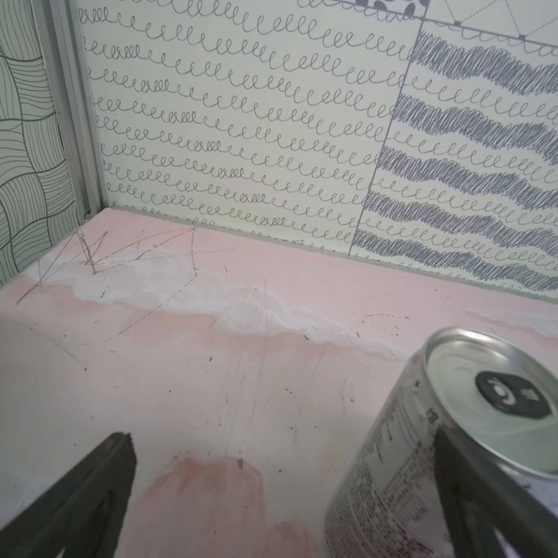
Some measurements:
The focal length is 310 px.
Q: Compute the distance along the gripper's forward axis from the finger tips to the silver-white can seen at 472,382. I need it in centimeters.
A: Estimated 1.9 centimeters.
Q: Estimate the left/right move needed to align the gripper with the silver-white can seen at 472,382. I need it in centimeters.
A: Looks like 6.7 centimeters to the right.
